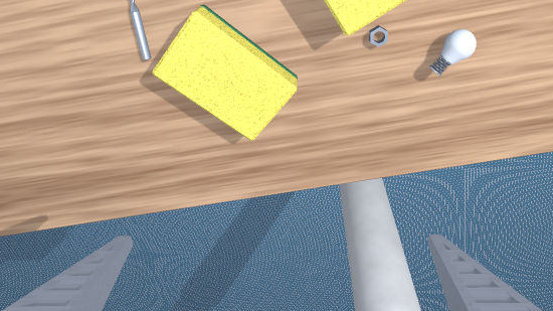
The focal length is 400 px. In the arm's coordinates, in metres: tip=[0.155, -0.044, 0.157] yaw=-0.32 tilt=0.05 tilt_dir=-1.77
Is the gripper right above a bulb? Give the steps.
Bulb: at (454, 49)
Going straight down, the gripper lands at: (294, 68)
Error right in the picture ~ 0.115 m
Error up in the picture ~ 0.021 m
Picture right, in the arm's axes = (cos(yaw), sin(yaw)) = (cos(-0.32), sin(-0.32)) = (0.949, -0.315)
Picture up, in the arm's axes = (-sin(yaw), cos(yaw)) = (0.315, 0.949)
Move = error right * picture right + error up * picture up = 0.115 * (0.949, -0.315) + 0.021 * (0.315, 0.949) = (0.116, -0.016) m
New position = tip + move = (0.155, -0.044) + (0.116, -0.016) = (0.271, -0.060) m
Length of the move = sqrt(0.116**2 + (-0.016)**2) = 0.117 m
Lined up (within 0.02 m)? 0.117 >= 0.02, so no
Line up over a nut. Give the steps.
Nut: at (374, 31)
Going straight down, the gripper lands at: (294, 68)
Error right in the picture ~ 0.059 m
Error up in the picture ~ 0.031 m
Picture right, in the arm's axes = (cos(yaw), sin(yaw)) = (cos(-0.32), sin(-0.32)) = (0.949, -0.315)
Picture up, in the arm's axes = (-sin(yaw), cos(yaw)) = (0.315, 0.949)
Move = error right * picture right + error up * picture up = 0.059 * (0.949, -0.315) + 0.031 * (0.315, 0.949) = (0.066, 0.011) m
New position = tip + move = (0.155, -0.044) + (0.066, 0.011) = (0.221, -0.033) m
Length of the move = sqrt(0.066**2 + 0.011**2) = 0.067 m
Lined up before moving (within 0.02 m)? 0.067 >= 0.02, so no
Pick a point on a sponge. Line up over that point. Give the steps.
Sponge: at (226, 73)
Going straight down, the gripper lands at: (294, 68)
Error right in the picture ~ -0.047 m
Error up in the picture ~ 0.005 m
Picture right, in the arm's axes = (cos(yaw), sin(yaw)) = (cos(-0.32), sin(-0.32)) = (0.949, -0.315)
Picture up, in the arm's axes = (-sin(yaw), cos(yaw)) = (0.315, 0.949)
Move = error right * picture right + error up * picture up = -0.047 * (0.949, -0.315) + 0.005 * (0.315, 0.949) = (-0.043, 0.020) m
New position = tip + move = (0.155, -0.044) + (-0.043, 0.020) = (0.112, -0.024) m
Length of the move = sqrt((-0.043)**2 + 0.020**2) = 0.047 m
Lined up before moving (within 0.02 m)? 0.047 >= 0.02, so no
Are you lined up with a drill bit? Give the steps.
Drill bit: at (134, 7)
Going straight down, the gripper lands at: (294, 68)
Error right in the picture ~ -0.112 m
Error up in the picture ~ 0.047 m
Picture right, in the arm's axes = (cos(yaw), sin(yaw)) = (cos(-0.32), sin(-0.32)) = (0.949, -0.315)
Picture up, in the arm's axes = (-sin(yaw), cos(yaw)) = (0.315, 0.949)
Move = error right * picture right + error up * picture up = -0.112 * (0.949, -0.315) + 0.047 * (0.315, 0.949) = (-0.091, 0.080) m
New position = tip + move = (0.155, -0.044) + (-0.091, 0.080) = (0.064, 0.036) m
Length of the move = sqrt((-0.091)**2 + 0.080**2) = 0.121 m
Lined up (within 0.02 m)? 0.121 >= 0.02, so no
